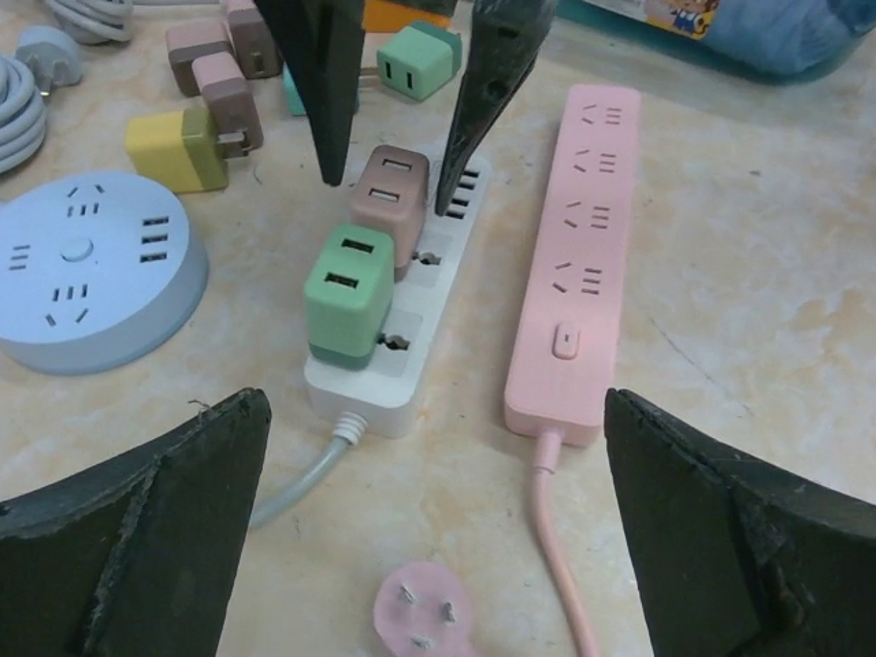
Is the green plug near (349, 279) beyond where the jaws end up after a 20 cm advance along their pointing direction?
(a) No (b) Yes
a

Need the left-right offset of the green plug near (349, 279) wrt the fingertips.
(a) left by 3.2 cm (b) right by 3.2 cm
a

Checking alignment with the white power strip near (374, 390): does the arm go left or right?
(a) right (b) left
b

